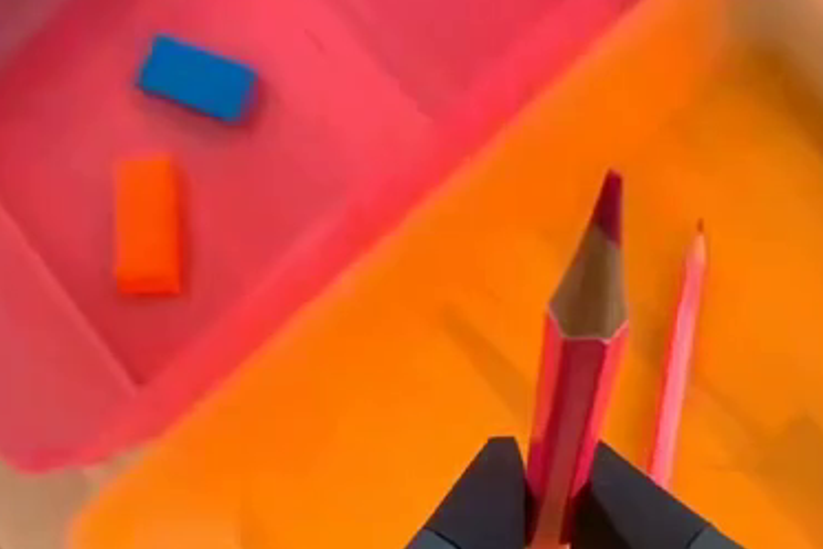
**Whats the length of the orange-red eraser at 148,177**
52 mm

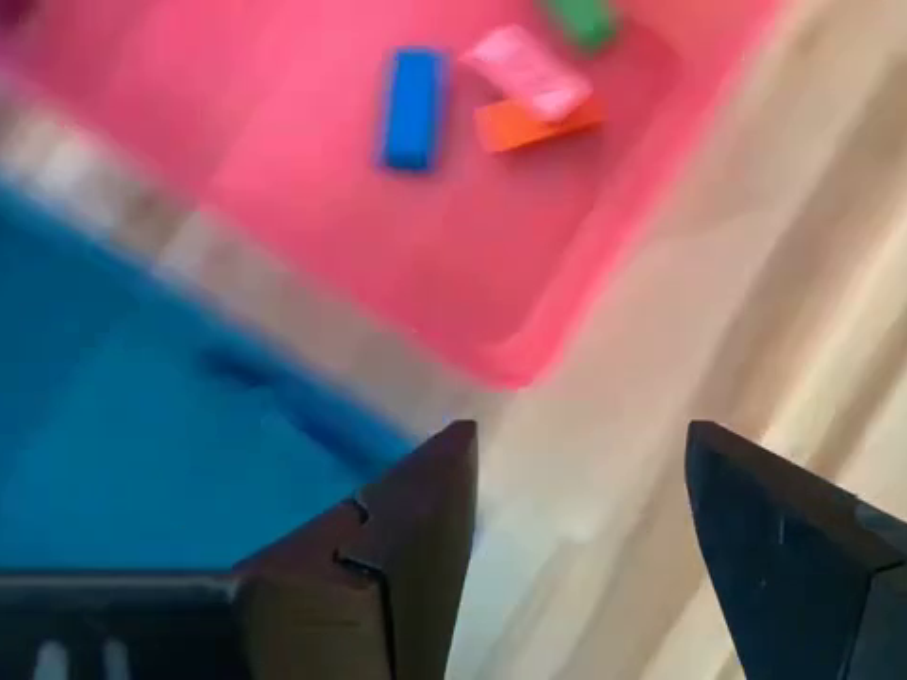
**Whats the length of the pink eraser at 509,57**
50 mm

